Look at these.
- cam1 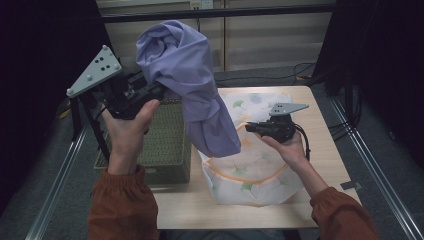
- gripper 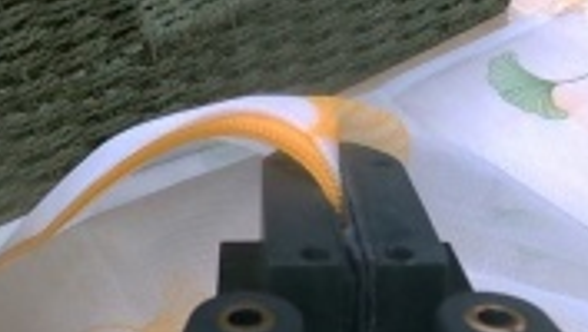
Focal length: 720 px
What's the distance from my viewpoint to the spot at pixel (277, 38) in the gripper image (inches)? Roughly 13.2 in from the viewpoint.
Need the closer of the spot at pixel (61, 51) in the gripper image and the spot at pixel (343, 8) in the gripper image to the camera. Looks like the spot at pixel (61, 51) in the gripper image.
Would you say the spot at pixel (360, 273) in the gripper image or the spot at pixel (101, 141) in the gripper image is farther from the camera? The spot at pixel (101, 141) in the gripper image is deeper.
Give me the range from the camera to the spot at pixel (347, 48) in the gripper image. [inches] Approximately 14.4 in.
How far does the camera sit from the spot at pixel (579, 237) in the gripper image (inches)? Estimated at 11.8 in.
